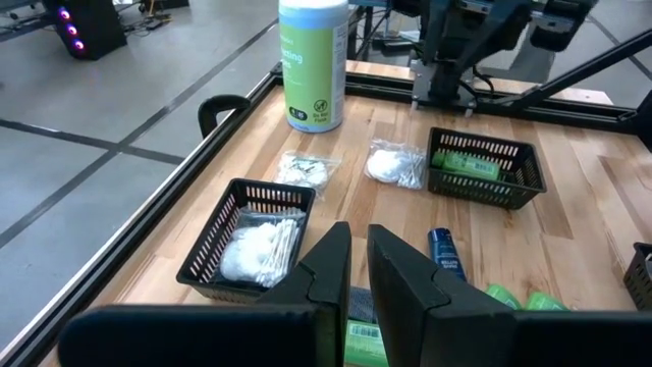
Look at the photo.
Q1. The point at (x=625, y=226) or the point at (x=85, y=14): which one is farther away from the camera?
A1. the point at (x=85, y=14)

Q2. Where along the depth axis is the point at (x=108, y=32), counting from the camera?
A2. 319.3 centimetres

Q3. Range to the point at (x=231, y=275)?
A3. 37.2 centimetres

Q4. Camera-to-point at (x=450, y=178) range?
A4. 46.3 centimetres

